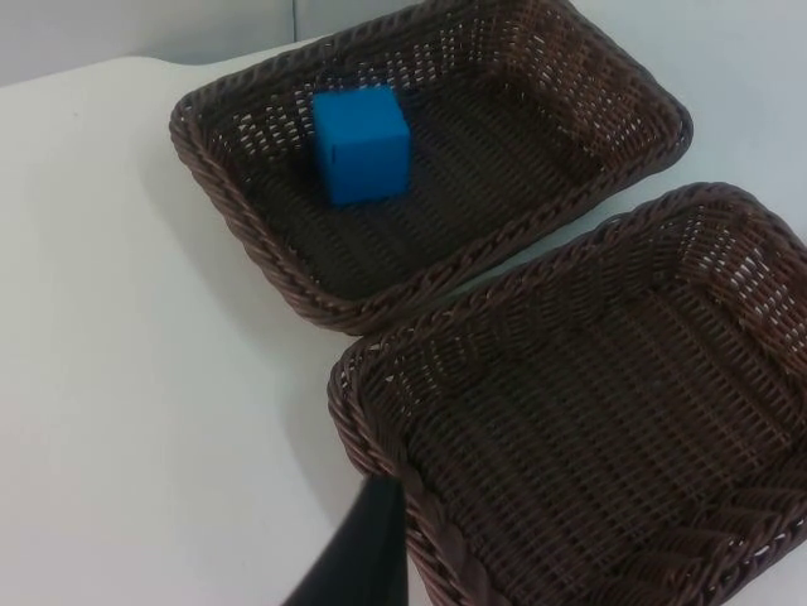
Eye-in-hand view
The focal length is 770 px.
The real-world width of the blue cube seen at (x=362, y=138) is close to 5.8 cm.
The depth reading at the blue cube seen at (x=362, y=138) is 46.1 cm.
